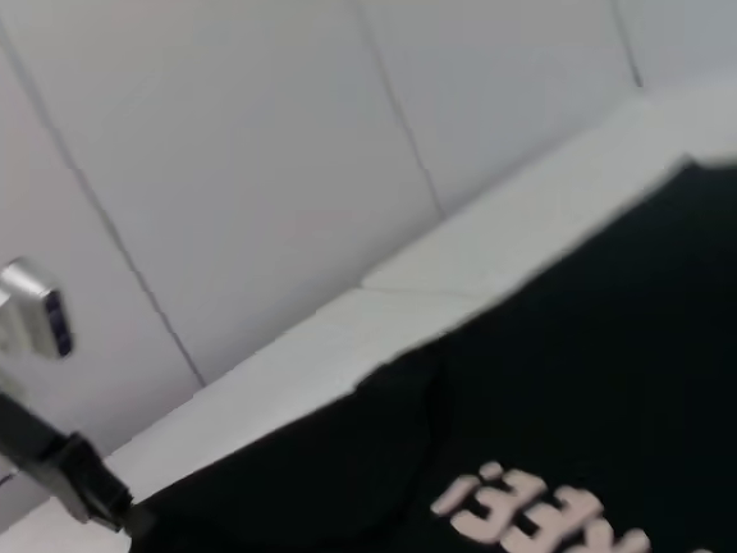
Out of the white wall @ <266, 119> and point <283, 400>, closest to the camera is point <283, 400>.
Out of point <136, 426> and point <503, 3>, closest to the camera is point <136, 426>.
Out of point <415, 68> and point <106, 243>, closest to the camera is point <106, 243>.
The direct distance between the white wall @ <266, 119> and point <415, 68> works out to 217 mm.
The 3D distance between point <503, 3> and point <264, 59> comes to 356 mm.
